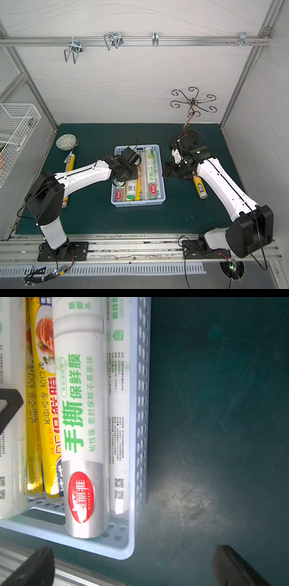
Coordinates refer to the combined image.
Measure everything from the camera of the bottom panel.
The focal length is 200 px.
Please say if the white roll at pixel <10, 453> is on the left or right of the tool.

Left

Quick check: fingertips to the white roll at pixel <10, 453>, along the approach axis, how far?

About 13.0 cm

